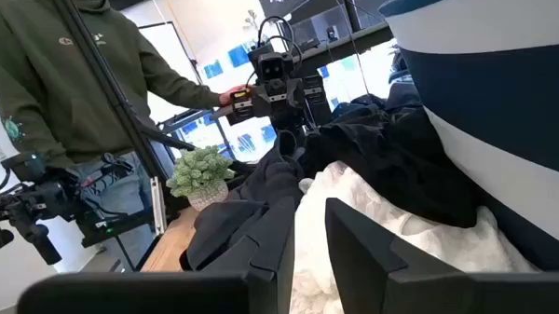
Tell me the distance from the viewpoint to pixel (418, 166). -> 30.0 centimetres
Find the distance between pixel (334, 145) and the camera. -> 35.6 centimetres
How far off is pixel (245, 41) from whoever took this picture? -> 310.6 centimetres
Depth to pixel (467, 227), please. -> 26.2 centimetres
Which is the closer of the two, pixel (484, 54) or pixel (64, 42)? -> pixel (484, 54)
Pixel (526, 157) is how far from the camera? -> 15.9 centimetres
